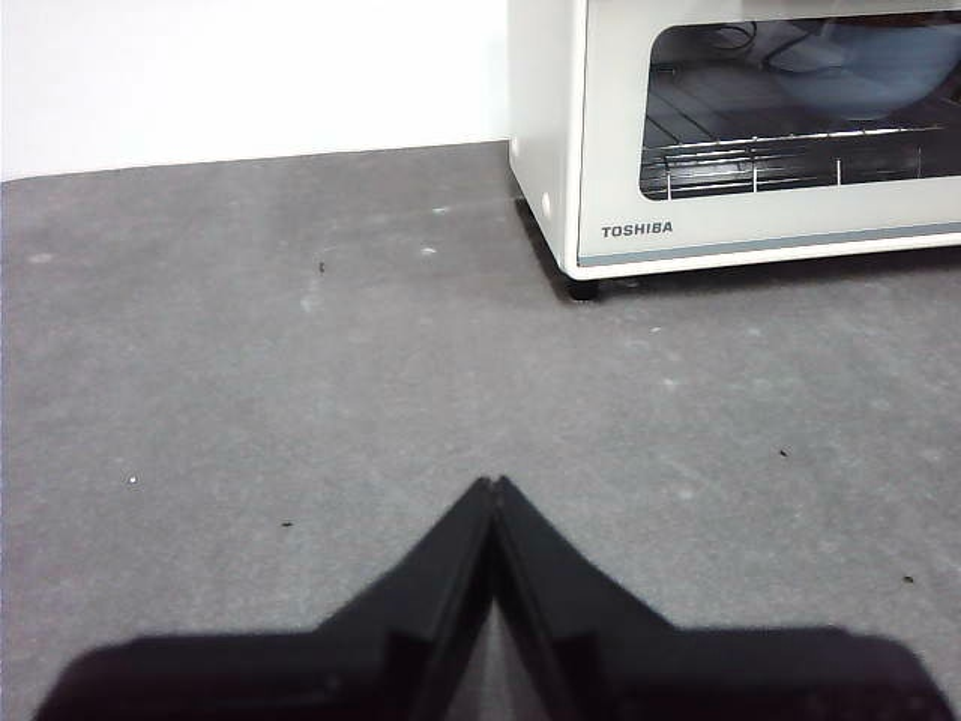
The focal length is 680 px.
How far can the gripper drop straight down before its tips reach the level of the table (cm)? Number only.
11.8
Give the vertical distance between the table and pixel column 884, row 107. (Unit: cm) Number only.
10.6
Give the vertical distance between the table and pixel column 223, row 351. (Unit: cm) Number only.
0.0
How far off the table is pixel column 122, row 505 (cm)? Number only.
0.0
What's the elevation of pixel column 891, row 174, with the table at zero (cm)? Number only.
6.9
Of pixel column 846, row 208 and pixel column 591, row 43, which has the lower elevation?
pixel column 846, row 208
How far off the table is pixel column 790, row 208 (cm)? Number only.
5.6
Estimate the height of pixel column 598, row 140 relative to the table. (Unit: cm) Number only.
10.3
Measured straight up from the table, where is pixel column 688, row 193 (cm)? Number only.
7.0
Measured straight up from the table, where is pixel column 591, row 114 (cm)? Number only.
11.6
